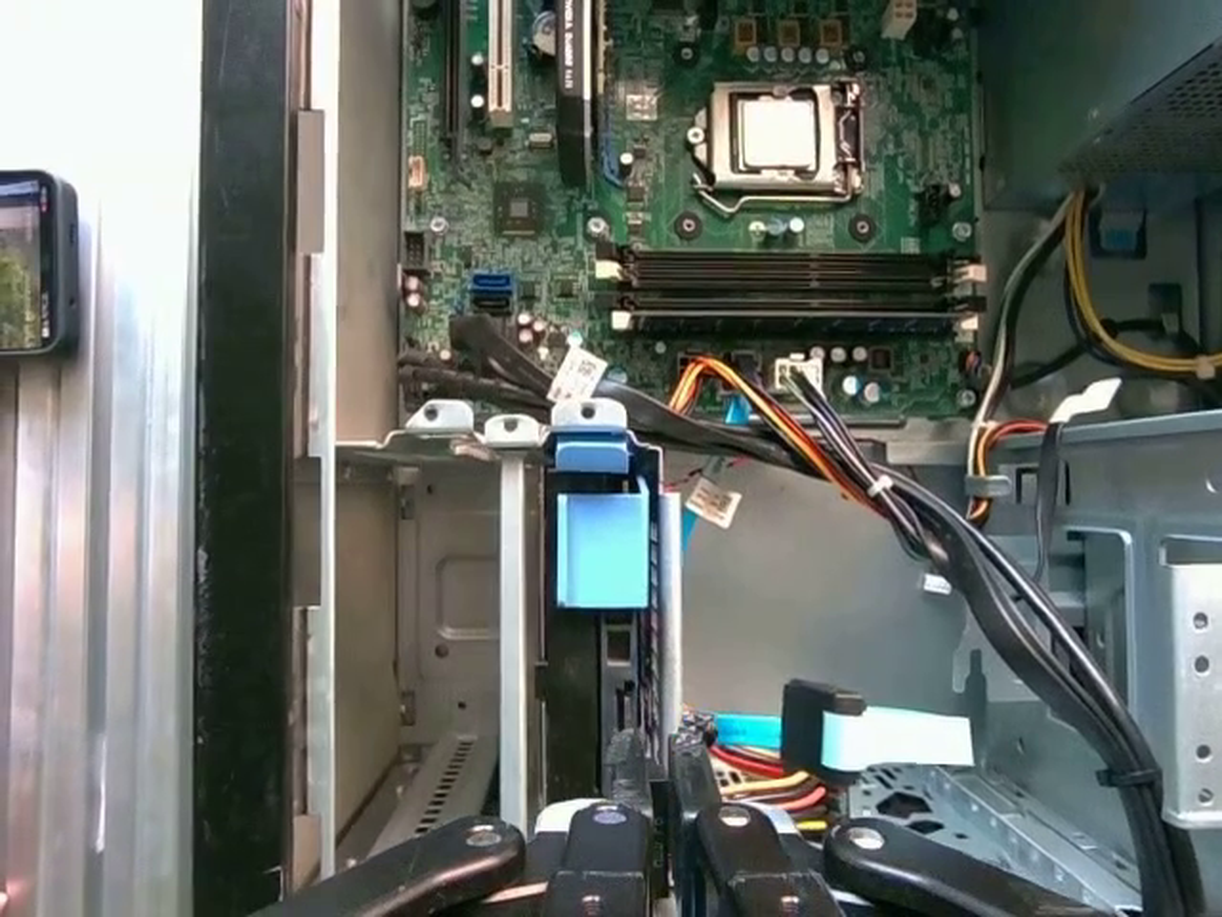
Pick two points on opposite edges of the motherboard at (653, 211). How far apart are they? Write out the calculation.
True size: about 24.3 cm
Opposite edges: (405, 211), (974, 211)
Apparent size = 974 - 405 = 569 px
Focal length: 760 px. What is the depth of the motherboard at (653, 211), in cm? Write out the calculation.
Distance = focal length * true size / apparent size = 760 * 24.3 / 569 = 32.5 cm
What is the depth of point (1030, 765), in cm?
29.1
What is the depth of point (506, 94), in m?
0.304
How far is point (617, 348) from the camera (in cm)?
31.3
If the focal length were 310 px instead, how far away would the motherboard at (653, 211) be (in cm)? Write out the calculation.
Distance = focal length * true size / apparent size = 310 * 24.3 / 569 = 13.2 cm
